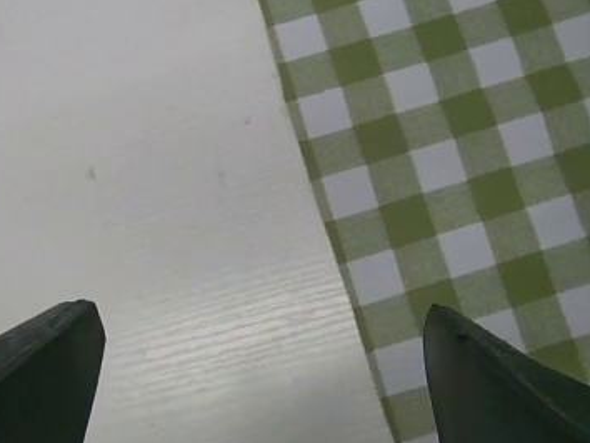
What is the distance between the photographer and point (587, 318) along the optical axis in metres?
0.337

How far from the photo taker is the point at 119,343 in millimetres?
340

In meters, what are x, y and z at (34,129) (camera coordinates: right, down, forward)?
(-0.148, -0.053, 0.368)

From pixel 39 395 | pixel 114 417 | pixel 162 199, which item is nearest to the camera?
pixel 39 395

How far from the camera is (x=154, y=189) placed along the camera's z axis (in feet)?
1.175

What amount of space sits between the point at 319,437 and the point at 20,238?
0.633 ft

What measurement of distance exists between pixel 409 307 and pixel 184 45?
194 mm

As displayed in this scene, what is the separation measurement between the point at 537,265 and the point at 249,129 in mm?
171

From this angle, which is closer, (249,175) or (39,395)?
(39,395)

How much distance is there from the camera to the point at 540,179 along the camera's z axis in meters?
0.354

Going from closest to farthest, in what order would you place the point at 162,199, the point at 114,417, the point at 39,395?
the point at 39,395 → the point at 114,417 → the point at 162,199

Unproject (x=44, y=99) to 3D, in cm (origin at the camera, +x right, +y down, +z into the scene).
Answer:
(-14.4, -7.0, 37.2)

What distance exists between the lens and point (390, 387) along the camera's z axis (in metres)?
0.332

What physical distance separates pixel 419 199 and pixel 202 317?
0.132 m

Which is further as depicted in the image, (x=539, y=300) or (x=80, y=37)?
(x=80, y=37)

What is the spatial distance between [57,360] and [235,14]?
29.9 cm

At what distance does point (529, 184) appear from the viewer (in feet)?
1.161

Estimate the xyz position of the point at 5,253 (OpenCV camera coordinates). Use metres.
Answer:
(-0.159, 0.018, 0.353)

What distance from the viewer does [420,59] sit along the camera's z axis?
0.370 m

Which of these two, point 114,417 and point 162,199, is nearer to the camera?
point 114,417

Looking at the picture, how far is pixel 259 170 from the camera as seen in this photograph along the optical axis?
359 mm

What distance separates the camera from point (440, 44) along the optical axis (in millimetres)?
372

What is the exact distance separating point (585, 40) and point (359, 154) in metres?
0.144
